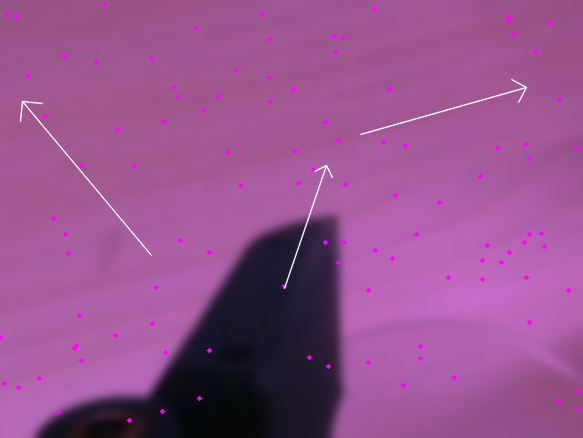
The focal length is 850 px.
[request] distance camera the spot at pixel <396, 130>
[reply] 0.315 m
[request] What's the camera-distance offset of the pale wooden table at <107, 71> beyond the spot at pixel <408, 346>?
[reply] 0.178 m
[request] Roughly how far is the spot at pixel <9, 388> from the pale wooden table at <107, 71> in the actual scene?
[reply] 0.131 m
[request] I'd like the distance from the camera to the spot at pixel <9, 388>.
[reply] 0.257 m
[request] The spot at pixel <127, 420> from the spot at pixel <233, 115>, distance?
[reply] 0.256 m
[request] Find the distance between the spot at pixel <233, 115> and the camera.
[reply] 0.322 m
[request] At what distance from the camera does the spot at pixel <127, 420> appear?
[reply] 0.073 m
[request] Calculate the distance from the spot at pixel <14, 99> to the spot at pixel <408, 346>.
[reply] 0.217 m
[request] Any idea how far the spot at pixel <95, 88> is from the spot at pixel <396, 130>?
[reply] 0.112 m
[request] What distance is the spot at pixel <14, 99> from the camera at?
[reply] 0.328 m
